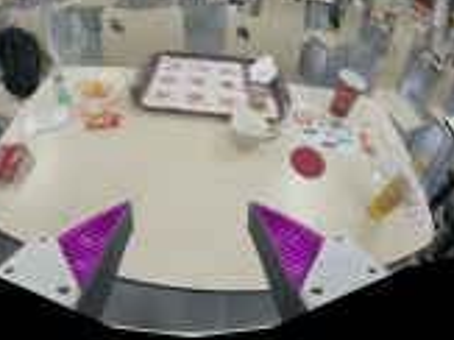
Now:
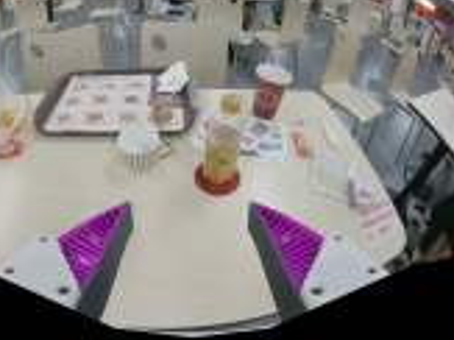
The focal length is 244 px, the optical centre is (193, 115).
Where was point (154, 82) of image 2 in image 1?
[245, 71]
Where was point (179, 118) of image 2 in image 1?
[272, 107]
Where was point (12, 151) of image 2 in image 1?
[107, 123]
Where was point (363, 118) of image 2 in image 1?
[405, 128]
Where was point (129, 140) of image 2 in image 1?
[239, 123]
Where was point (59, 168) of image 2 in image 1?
[166, 143]
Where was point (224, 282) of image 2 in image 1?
hidden
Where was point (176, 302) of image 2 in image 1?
hidden
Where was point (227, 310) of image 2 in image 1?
hidden
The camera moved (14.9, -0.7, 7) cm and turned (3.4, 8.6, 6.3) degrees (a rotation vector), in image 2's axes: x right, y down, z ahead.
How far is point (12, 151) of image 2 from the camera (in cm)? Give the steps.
Match in image 1: (107, 123)
Lens distortion: too large to triangulate
Estimated depth ≈ 45.2 cm
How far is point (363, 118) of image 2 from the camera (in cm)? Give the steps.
Match in image 1: (405, 128)
Lens distortion: too large to triangulate
Estimated depth ≈ 116.1 cm
